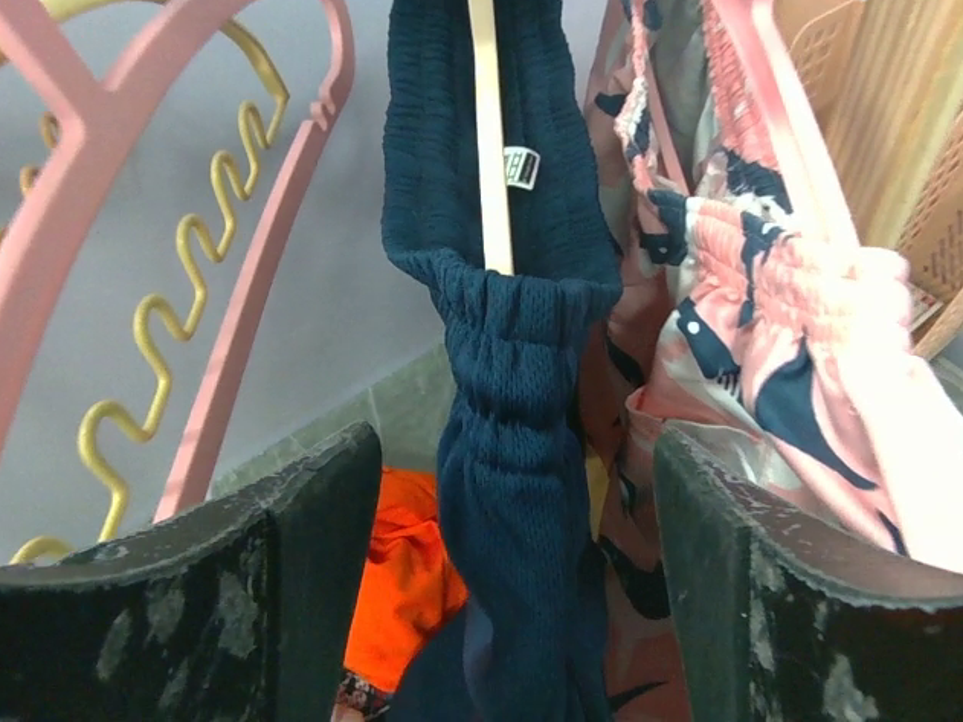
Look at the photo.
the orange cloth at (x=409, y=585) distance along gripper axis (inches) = 4
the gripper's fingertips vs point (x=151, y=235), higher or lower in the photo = lower
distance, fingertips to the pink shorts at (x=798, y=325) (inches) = 3
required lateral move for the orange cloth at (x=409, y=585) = left
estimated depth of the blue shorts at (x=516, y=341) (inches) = 7
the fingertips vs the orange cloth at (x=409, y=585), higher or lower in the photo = higher
